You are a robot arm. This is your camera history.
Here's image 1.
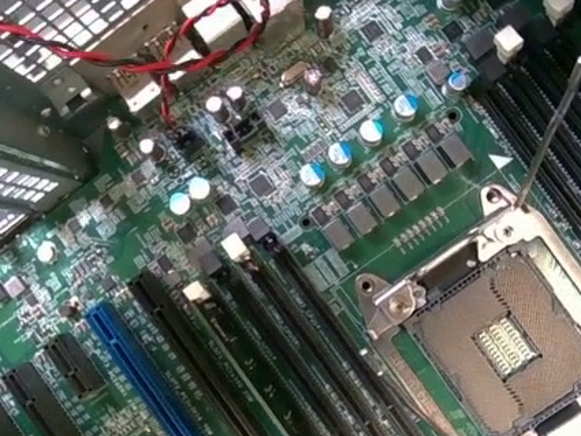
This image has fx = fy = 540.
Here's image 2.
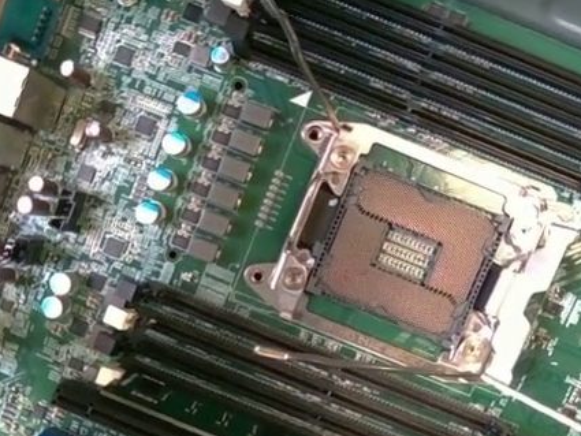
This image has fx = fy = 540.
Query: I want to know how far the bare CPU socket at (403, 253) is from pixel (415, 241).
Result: ~0.6 centimeters
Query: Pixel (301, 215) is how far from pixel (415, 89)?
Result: ~6.0 centimeters
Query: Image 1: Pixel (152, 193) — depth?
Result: ~20.9 centimeters
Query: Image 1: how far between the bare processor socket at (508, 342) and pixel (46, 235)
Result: ~18.2 centimeters
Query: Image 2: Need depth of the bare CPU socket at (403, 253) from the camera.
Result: ~19.9 centimeters
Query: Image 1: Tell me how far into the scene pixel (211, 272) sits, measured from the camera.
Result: ~18.5 centimeters
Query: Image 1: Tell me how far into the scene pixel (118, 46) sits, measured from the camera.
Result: ~18.4 centimeters
